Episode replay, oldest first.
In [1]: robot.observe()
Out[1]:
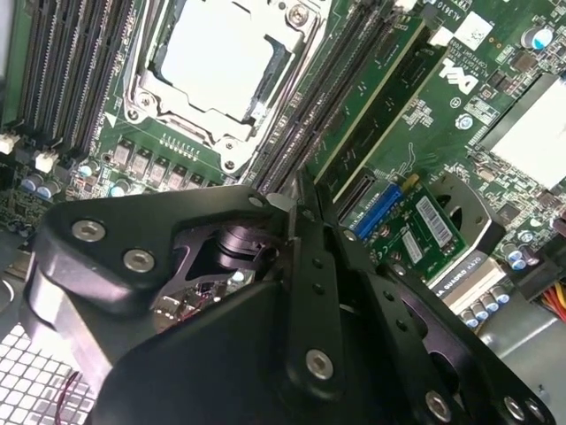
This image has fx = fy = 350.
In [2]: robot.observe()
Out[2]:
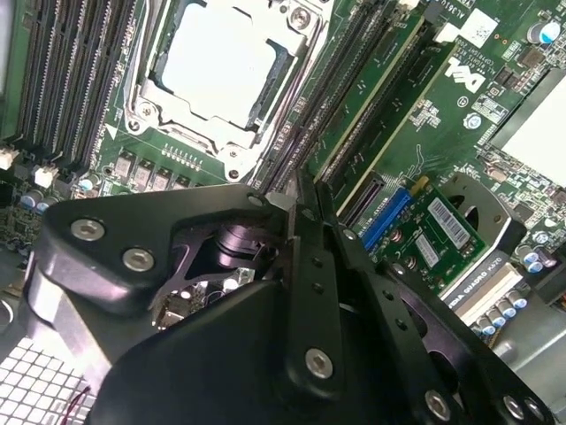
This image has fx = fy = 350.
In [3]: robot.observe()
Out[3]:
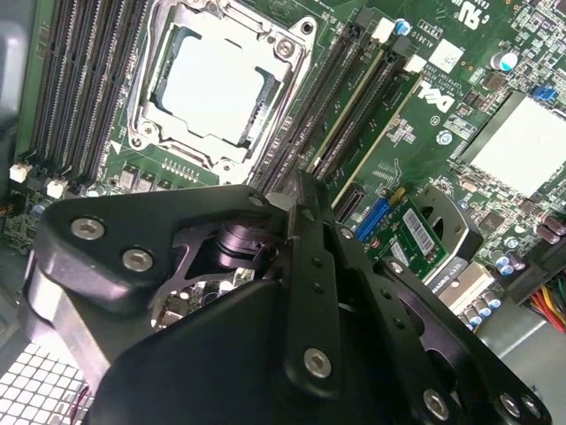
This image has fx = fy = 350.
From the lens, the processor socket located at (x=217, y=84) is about 17.3cm away.
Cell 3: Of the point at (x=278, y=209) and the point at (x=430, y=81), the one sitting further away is the point at (x=430, y=81).
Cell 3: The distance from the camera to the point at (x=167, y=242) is 8.1cm.
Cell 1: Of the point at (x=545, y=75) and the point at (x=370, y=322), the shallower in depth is the point at (x=370, y=322).
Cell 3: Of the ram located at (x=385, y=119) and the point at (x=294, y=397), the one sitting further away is the ram located at (x=385, y=119).
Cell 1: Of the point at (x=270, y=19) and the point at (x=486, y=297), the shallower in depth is the point at (x=270, y=19).
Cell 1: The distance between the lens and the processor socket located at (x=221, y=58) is 15.9cm.
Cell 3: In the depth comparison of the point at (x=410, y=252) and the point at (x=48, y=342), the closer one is the point at (x=48, y=342).
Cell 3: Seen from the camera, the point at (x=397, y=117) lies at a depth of 18.6cm.
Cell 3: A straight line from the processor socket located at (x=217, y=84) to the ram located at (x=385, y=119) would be 8.3cm long.
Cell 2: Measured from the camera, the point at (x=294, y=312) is 7.6cm away.
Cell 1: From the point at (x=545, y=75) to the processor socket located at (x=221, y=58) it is 15.0cm.
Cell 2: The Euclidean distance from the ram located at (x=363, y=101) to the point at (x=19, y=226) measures 21.2cm.
